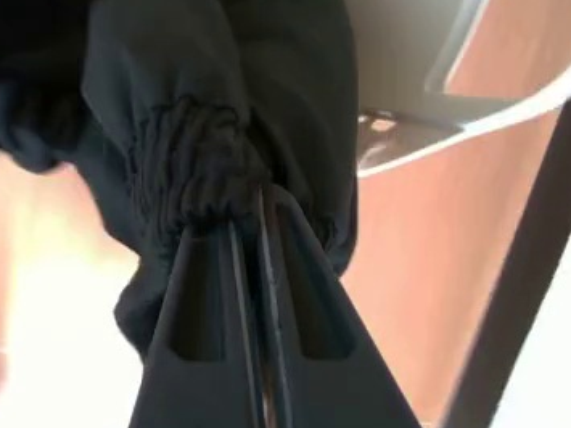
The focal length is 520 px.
Q: Looking at this photo, would you say pixel (x=61, y=184) is nearer to the camera than pixel (x=388, y=226)? Answer yes or no.
A: Yes
Q: How far is pixel (x=462, y=185) away from pixel (x=542, y=39)? Give it in cm. No need to be exact. Just the number.
A: 20
Q: how far between pixel (x=388, y=226) and pixel (x=488, y=267)
Give it in cm. No need to be exact. Just the number.
A: 16
